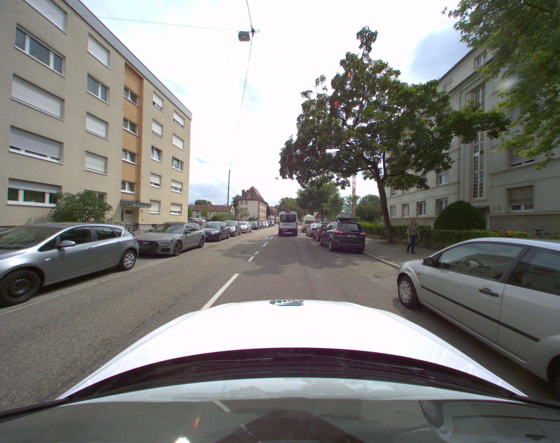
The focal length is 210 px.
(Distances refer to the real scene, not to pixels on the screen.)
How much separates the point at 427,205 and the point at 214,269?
80.3ft

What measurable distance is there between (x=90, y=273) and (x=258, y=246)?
8266 mm

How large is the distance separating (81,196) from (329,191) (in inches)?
1419

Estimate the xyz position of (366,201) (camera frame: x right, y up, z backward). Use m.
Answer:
(21.83, 4.93, -55.53)

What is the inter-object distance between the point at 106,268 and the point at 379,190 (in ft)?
53.1

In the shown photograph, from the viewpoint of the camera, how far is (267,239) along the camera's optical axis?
17959 millimetres

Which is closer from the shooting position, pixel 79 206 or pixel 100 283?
pixel 100 283

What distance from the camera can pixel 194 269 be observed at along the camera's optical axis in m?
6.75

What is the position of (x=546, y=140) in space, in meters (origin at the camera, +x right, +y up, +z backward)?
(7.24, 2.16, -5.79)

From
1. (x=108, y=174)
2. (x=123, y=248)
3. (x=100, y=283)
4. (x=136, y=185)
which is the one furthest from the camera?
(x=136, y=185)

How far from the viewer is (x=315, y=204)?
4240 cm

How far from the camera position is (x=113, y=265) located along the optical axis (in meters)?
6.19

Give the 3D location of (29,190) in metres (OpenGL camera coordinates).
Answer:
(-14.53, 1.69, -11.96)

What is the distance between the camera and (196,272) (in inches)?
253

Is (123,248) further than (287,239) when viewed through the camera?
No

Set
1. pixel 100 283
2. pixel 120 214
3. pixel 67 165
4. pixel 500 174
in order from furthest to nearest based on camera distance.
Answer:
pixel 120 214
pixel 500 174
pixel 67 165
pixel 100 283

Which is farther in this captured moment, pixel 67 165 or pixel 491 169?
pixel 491 169

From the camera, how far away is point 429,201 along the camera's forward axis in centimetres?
2262

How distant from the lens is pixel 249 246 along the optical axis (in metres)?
12.9

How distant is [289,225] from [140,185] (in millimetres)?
14805

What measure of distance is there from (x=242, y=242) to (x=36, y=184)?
12.6m

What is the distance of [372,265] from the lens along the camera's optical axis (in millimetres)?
7782

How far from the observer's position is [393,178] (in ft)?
65.0
